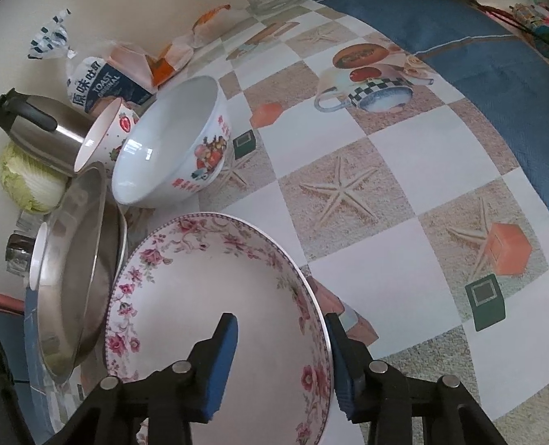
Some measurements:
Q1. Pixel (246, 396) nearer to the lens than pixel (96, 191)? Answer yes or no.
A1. yes

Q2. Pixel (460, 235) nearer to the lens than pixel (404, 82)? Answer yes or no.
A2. yes

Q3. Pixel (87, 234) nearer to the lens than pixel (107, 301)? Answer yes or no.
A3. no

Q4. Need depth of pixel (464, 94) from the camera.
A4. 125 millimeters

